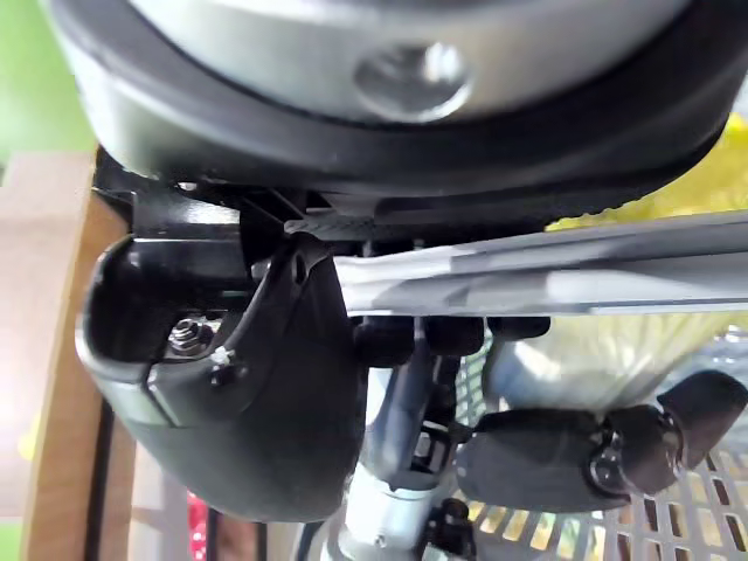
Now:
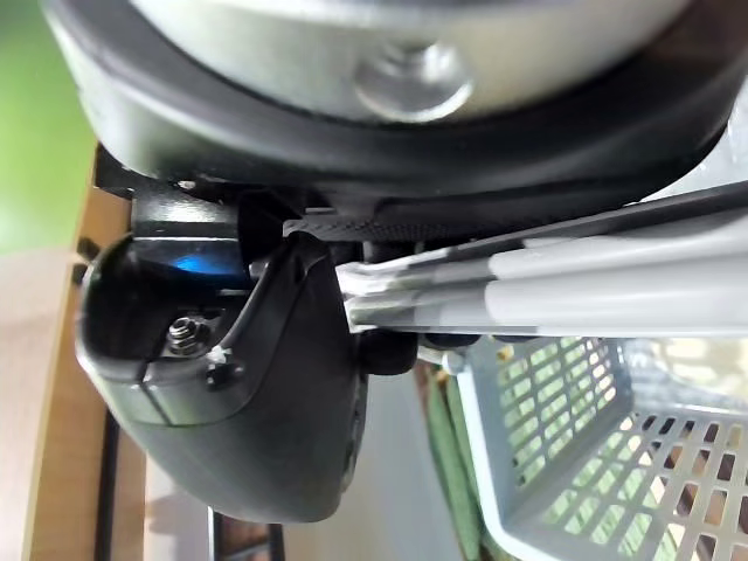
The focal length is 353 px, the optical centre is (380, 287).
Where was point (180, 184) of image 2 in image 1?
on the gripper
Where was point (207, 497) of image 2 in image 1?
on the gripper
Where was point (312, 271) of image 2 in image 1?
on the gripper
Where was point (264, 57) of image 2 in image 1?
on the gripper
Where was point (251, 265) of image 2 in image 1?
on the gripper
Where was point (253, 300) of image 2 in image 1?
on the gripper
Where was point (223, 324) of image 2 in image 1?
on the gripper
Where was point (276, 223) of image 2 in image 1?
on the gripper
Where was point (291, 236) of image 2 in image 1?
on the gripper
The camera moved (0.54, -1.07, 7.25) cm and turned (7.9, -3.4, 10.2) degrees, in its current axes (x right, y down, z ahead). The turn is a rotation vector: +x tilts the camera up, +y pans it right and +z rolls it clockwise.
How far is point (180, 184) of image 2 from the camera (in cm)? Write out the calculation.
In image 1: it moves with the camera, so can't triangulate
Estimated depth ≈ 5.5 cm
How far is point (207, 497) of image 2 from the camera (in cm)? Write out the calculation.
In image 1: it moves with the camera, so can't triangulate
Estimated depth ≈ 7.0 cm
